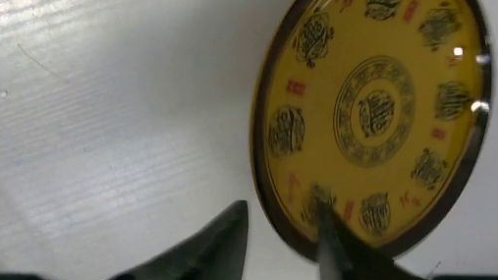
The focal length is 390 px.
Question: How far across, left or right, is the yellow patterned plate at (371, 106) from the jaws, in cm? Leave out the unit. Positive means right.
Answer: 4.2

Question: How far in the gripper's pointing direction does the yellow patterned plate lie beyond the fingertips, in cm? Leave out the unit.
Answer: 6.0

